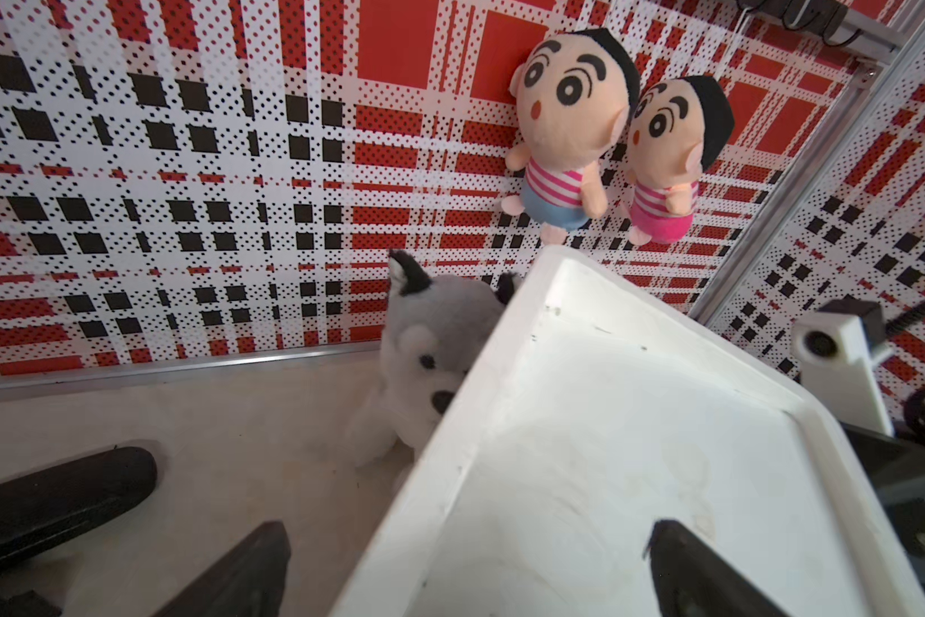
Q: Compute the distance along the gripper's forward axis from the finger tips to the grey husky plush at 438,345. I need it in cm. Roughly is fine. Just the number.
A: 18
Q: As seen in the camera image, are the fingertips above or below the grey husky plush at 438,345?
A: below
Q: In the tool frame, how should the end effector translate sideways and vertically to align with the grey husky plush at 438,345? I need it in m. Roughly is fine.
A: 0.02 to the left; 0.05 down
